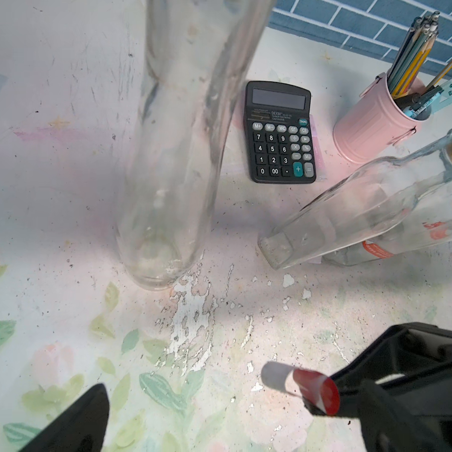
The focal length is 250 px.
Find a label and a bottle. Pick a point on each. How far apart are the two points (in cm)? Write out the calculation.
Label: at (373, 248), depth ≈ 32.4 cm
Bottle: at (370, 201), depth ≈ 19.9 cm
Gap across the image ≈ 8.1 cm
Depth gap = 32.4 - 19.9 = 12.5 cm
Total distance = √(gap across the image² + depth gap²) = √(8.1² + 12.5²) = 14.9 cm
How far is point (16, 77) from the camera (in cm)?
32.1
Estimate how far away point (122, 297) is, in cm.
30.3
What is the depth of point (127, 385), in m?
0.284
